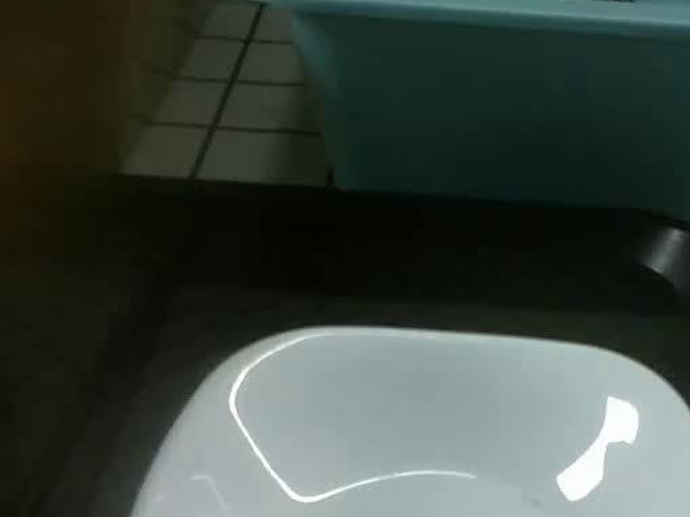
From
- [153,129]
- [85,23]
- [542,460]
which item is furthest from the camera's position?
[153,129]

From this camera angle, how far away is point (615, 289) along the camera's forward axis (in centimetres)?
39.5

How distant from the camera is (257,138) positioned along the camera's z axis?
19.19 inches

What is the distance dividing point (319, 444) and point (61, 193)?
0.16m

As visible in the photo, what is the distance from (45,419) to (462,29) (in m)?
0.16

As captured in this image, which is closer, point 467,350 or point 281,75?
point 467,350

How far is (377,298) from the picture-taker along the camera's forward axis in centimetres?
39.5

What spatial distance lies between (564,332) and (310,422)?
0.10 m

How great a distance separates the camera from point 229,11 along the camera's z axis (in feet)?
1.92

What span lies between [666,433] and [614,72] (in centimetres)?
12.3

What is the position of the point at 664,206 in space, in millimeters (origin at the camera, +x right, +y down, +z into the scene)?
(107, -18, 410)

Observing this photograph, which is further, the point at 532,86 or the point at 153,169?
the point at 153,169

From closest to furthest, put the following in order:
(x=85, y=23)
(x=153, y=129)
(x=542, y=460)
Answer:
(x=542, y=460) → (x=85, y=23) → (x=153, y=129)

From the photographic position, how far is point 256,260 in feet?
1.36

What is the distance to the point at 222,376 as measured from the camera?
313 millimetres

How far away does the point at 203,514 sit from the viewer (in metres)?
0.29

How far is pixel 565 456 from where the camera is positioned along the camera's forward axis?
31.1 centimetres

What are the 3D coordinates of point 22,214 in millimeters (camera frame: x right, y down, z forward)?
(-104, -14, 428)

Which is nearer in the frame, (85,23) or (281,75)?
(85,23)

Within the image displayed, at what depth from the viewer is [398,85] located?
0.39 metres

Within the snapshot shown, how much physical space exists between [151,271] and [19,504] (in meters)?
0.11

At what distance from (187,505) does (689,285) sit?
18.7 cm

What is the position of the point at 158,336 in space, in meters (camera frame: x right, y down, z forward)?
(-0.055, 0.024, 0.382)
